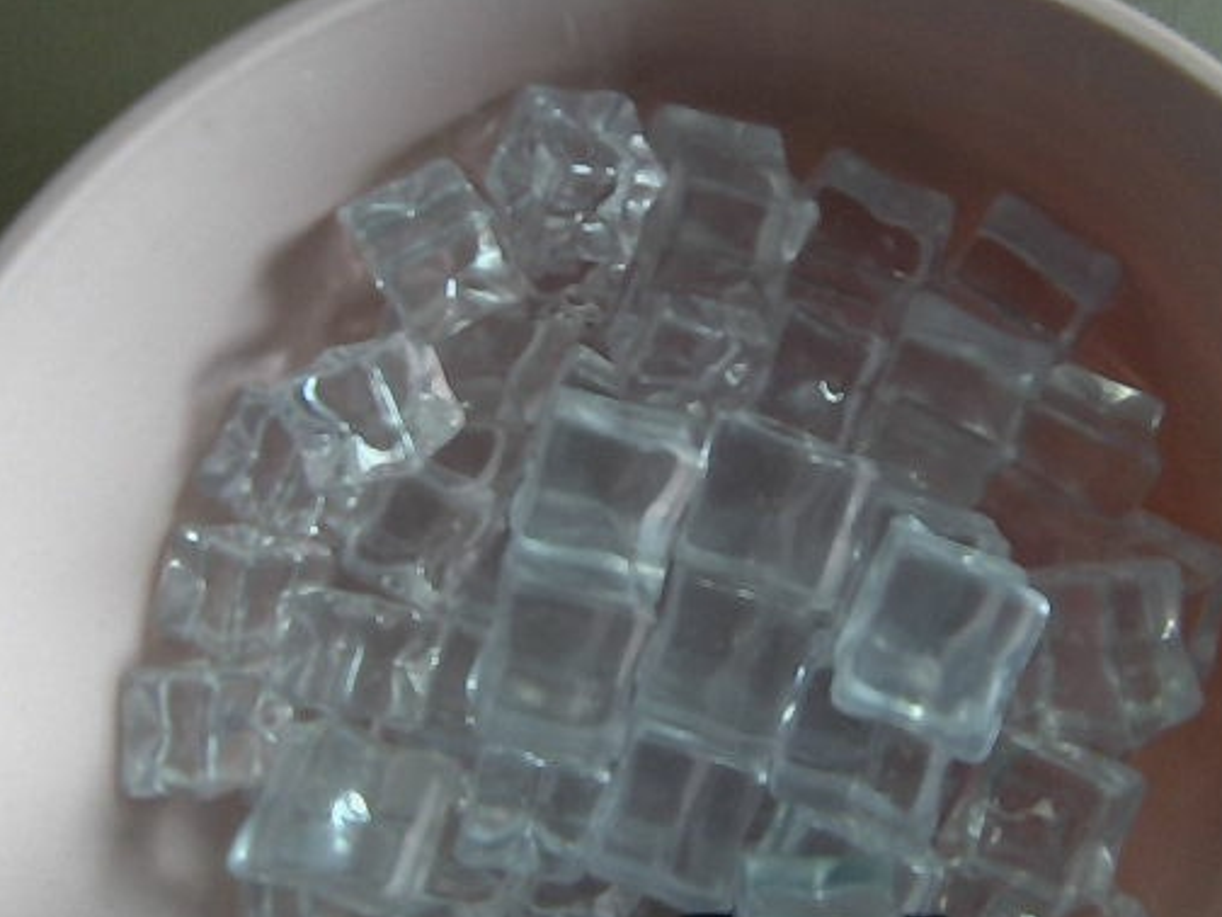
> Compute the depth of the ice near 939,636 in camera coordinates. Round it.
6 in
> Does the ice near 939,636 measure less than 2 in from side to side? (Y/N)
Y
